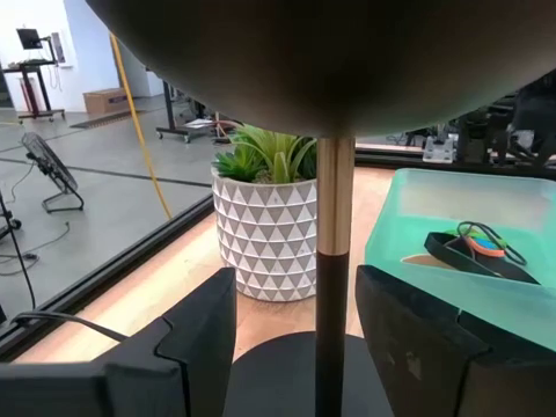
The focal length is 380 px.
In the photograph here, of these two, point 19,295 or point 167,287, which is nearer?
point 167,287

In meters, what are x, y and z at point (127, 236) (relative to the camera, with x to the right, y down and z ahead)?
(-0.903, 0.171, 2.206)

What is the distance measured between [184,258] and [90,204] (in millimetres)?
2502

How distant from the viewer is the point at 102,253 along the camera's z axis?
204.0cm

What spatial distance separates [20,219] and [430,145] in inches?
105.23

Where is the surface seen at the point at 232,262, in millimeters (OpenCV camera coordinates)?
(-48, 56, 387)

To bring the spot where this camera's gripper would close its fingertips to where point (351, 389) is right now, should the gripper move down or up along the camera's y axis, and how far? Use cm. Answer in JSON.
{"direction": "down", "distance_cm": 10.1}

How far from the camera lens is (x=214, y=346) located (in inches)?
2.98

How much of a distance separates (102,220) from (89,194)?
1.874 ft

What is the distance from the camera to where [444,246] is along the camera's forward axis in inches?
16.34

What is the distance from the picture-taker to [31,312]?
0.34m

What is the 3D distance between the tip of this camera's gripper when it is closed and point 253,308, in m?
0.28

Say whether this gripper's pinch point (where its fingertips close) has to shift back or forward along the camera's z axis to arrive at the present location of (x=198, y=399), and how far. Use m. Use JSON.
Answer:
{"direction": "back", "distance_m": 0.045}

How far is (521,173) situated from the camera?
69.1cm

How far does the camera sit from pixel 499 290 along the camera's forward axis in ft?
0.96

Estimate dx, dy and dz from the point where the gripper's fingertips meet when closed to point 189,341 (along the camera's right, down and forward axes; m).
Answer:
(-0.020, 0.002, -0.047)

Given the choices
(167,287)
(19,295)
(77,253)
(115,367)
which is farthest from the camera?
(77,253)

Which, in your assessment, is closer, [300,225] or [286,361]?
[286,361]

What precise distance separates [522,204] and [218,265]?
0.40 metres

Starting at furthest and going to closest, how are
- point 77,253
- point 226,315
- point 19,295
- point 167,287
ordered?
1. point 77,253
2. point 19,295
3. point 167,287
4. point 226,315

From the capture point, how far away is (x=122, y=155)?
3644 mm

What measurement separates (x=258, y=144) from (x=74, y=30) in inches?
229.84

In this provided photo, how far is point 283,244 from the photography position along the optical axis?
358mm

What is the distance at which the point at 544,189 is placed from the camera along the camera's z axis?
0.47 metres

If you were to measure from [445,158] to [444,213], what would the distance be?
10.19 inches

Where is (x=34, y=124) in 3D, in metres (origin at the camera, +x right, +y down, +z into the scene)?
(-3.161, -1.089, 4.675)

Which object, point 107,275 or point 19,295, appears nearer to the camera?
point 107,275
